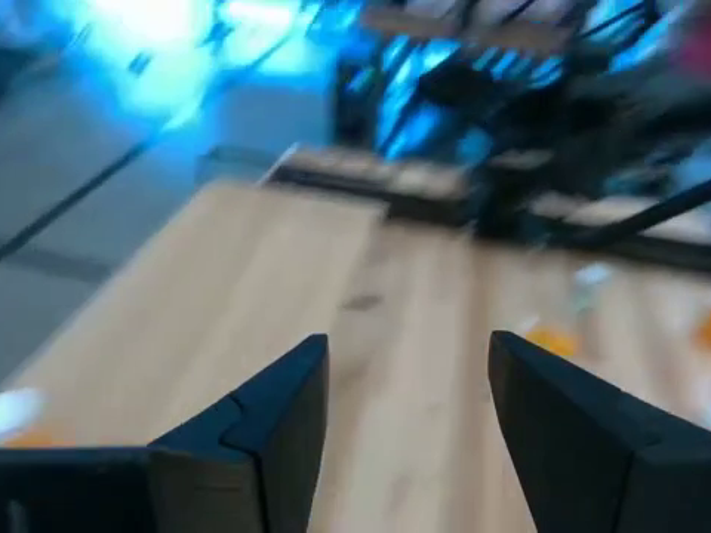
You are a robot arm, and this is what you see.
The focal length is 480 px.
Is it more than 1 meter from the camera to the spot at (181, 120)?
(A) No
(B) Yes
B
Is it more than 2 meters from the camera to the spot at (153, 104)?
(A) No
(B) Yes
B
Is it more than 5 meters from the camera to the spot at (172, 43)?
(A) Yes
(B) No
B
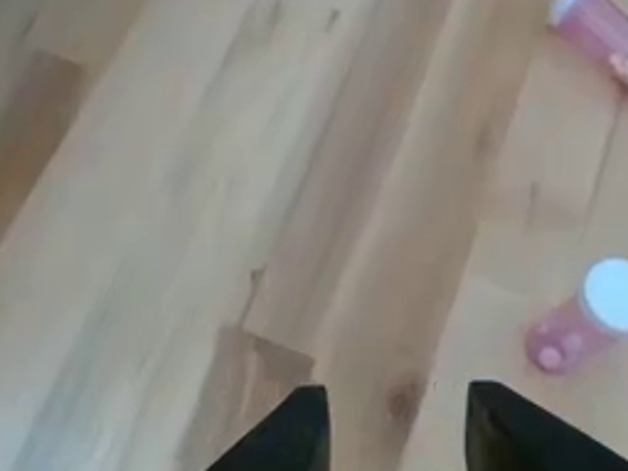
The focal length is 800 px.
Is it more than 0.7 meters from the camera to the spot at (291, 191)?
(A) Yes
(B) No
B
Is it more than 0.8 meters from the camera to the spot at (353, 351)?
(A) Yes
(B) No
B
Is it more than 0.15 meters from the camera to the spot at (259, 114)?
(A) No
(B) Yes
B
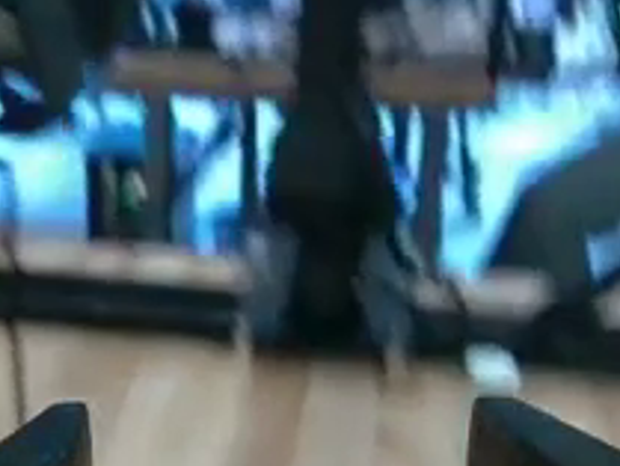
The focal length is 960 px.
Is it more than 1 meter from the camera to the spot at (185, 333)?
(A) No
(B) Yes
A
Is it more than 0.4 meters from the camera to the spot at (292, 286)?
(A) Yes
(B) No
A
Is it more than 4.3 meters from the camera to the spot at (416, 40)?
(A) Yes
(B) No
B
